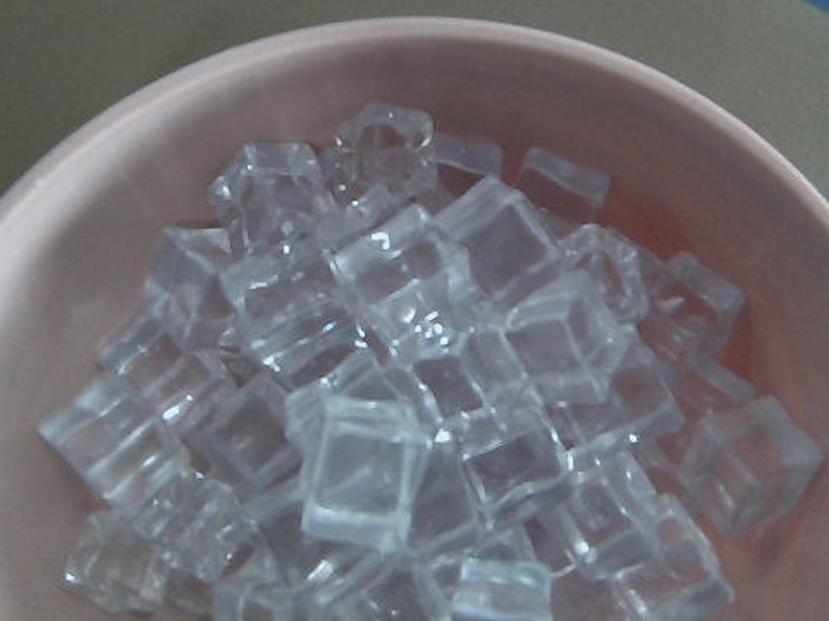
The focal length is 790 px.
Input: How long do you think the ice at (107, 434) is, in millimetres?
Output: 29 mm
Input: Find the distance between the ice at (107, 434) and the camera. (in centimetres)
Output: 18.7 cm
